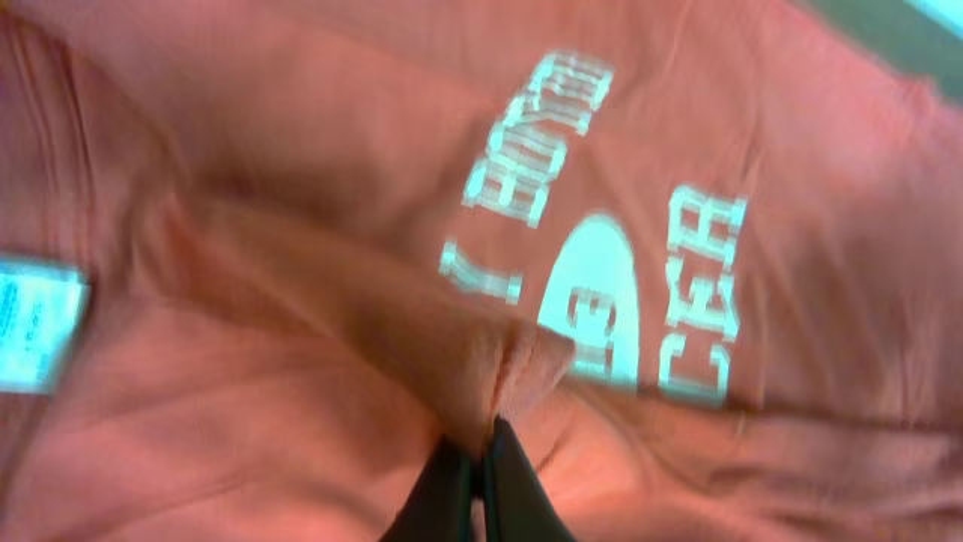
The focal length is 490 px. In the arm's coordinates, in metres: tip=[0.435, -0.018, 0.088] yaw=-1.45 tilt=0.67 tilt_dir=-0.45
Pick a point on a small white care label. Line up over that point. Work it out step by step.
Small white care label: pixel (41, 286)
Spot straight below the gripper: (376, 382)
Gap right in the picture ≈ -0.104 m
Gap up in the picture ≈ 0.032 m
Picture right, in the arm's axes = (cos(yaw), sin(yaw)) = (cos(-1.45), sin(-1.45)) = (0.121, -0.993)
Picture up, in the arm's axes = (-sin(yaw), cos(yaw)) = (0.993, 0.121)
Move = gap right * picture right + gap up * picture up = -0.104 * (0.121, -0.993) + 0.032 * (0.993, 0.121) = (0.019, 0.107) m
New position = tip + move = (0.435, -0.018) + (0.019, 0.107) = (0.454, 0.089) m
Distance to move = sqrt(0.019^2 + 0.107^2) = 0.109 m
Lined up to begin with (within 0.02 m)? 0.109 >= 0.02, so no
